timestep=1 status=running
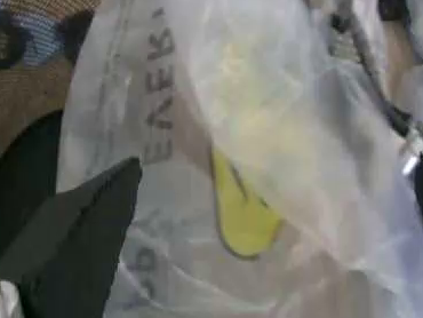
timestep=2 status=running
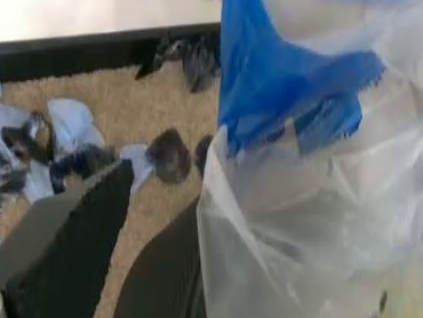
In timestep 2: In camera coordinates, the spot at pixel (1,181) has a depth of 43 cm.
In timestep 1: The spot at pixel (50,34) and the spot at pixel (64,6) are 4 cm apart.
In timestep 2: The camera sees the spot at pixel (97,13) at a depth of 46 cm.
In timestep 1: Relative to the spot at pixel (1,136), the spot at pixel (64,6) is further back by 6 cm.
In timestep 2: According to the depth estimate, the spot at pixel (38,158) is 45 cm from the camera.
